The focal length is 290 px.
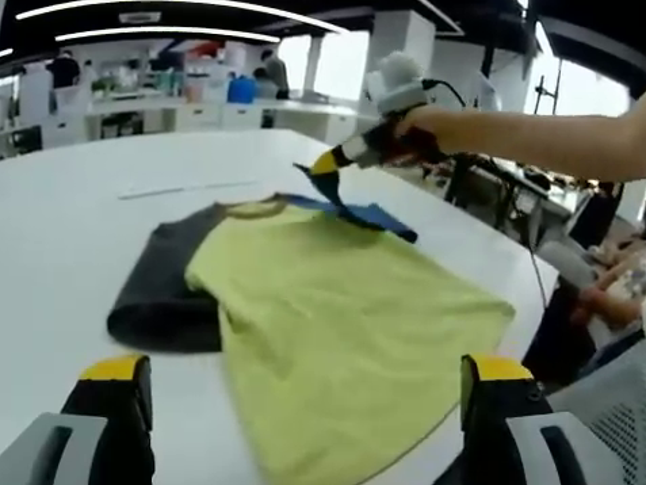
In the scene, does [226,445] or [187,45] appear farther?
[187,45]

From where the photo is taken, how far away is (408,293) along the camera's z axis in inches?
13.72

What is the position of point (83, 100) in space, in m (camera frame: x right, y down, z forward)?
(-1.848, -1.111, 1.440)

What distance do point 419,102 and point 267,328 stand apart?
31.1cm

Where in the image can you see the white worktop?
[8, 258]

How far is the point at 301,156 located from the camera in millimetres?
842

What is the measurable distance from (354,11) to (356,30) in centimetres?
79.3

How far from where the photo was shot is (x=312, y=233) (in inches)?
16.93

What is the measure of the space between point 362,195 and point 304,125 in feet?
8.80

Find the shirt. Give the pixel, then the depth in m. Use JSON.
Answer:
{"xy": [333, 325], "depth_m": 0.281}

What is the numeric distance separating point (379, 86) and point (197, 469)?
16.96 inches

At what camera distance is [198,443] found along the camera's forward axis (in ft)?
0.51

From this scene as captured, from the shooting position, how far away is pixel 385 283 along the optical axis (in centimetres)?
35.8

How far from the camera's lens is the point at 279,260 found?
35.8cm

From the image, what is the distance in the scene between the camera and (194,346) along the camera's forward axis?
229 mm

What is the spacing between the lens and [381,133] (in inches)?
13.14

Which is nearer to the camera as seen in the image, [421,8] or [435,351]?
[435,351]

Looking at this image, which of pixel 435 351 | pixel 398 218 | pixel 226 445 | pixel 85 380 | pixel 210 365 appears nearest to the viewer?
pixel 85 380

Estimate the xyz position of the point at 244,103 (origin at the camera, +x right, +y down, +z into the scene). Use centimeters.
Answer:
(-69.3, -125.3, 230.6)
